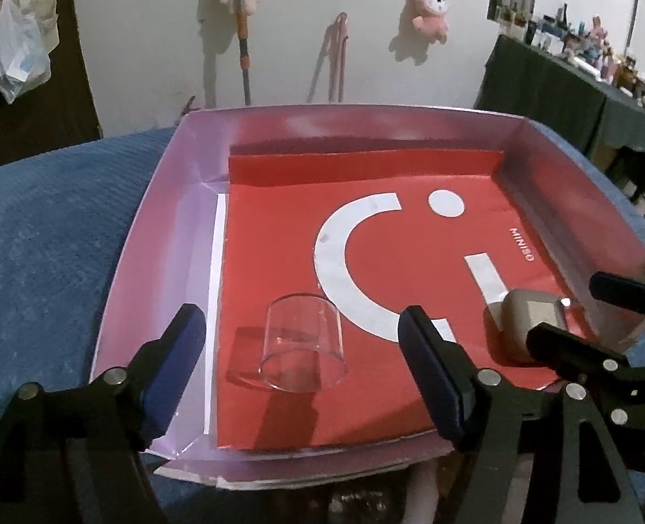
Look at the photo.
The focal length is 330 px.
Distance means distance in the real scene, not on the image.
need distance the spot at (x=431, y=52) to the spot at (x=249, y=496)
60.3 in
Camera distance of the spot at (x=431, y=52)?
45.5 in
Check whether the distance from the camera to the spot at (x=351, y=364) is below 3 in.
no
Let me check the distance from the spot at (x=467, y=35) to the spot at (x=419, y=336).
61.3 in
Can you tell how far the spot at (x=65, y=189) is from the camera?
9.8 in
